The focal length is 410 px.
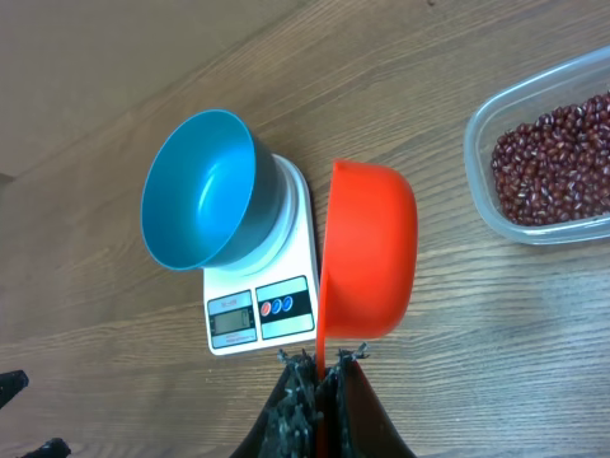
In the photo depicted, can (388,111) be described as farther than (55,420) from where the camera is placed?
No

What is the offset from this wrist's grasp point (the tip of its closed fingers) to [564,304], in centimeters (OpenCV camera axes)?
(18.9, 2.3, 20.0)

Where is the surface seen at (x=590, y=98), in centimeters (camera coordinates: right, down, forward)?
(20.7, -9.5, 28.2)

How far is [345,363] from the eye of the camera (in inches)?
3.38

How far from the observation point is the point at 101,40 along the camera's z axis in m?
0.606

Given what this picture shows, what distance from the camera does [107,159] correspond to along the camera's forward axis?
29.57 inches

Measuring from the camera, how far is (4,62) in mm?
642

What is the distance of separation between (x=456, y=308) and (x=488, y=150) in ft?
0.436

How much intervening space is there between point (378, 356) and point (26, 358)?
0.671 m

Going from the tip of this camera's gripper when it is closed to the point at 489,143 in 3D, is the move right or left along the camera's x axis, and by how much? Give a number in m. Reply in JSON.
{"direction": "right", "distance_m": 0.136}

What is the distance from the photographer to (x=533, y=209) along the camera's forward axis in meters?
0.283

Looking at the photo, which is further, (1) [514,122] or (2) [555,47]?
(2) [555,47]

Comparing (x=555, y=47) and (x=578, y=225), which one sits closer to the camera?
(x=578, y=225)

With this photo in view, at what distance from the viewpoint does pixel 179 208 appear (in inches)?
19.15

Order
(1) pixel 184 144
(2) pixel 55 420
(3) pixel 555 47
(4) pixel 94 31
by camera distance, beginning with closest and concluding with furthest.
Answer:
(3) pixel 555 47, (1) pixel 184 144, (4) pixel 94 31, (2) pixel 55 420

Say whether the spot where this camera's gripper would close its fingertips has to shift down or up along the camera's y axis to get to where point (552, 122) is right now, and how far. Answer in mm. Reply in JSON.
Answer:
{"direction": "up", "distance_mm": 114}

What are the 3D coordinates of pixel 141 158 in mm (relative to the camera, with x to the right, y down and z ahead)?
(-264, -115, 688)

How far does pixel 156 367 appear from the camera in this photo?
1.779 ft

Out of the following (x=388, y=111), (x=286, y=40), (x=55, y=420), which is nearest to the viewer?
(x=388, y=111)

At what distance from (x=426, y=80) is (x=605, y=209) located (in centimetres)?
22.2

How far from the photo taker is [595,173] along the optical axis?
0.264 m

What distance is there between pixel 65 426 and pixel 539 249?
678 millimetres

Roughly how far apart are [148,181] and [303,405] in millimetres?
441

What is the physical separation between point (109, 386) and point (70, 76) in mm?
476

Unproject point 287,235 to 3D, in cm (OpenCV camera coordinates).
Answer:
(-1.7, 0.7, 43.5)

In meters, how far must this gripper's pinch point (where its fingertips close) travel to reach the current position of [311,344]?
0.331

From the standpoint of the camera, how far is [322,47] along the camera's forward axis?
511 millimetres
